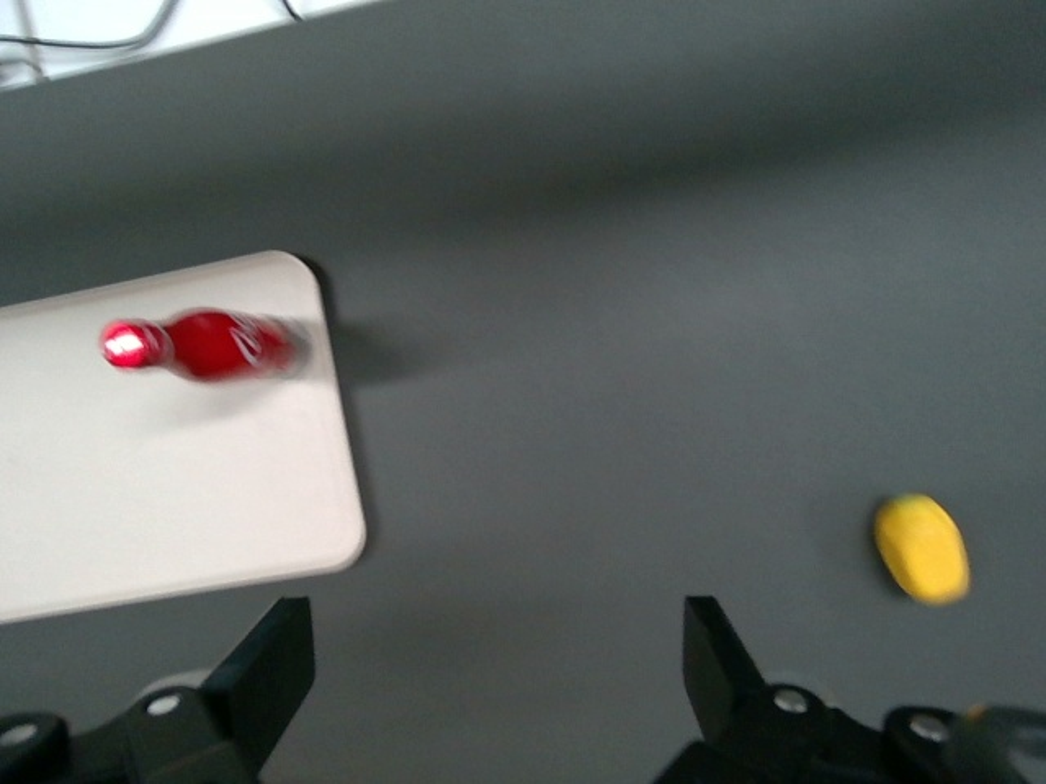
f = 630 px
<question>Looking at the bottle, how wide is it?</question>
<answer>Around 4.4 centimetres.</answer>
